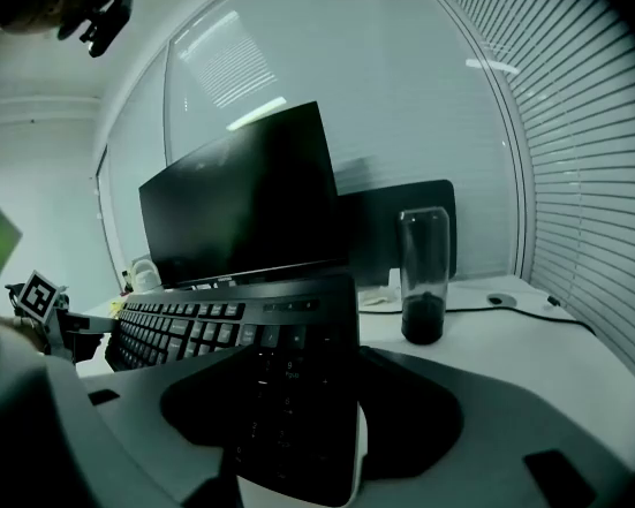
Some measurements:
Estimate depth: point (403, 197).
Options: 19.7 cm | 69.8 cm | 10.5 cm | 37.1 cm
37.1 cm
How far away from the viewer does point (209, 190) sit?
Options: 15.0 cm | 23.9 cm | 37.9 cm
37.9 cm
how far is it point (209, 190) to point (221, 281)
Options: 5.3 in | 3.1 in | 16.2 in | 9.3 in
9.3 in
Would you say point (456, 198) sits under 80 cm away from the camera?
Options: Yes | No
Yes
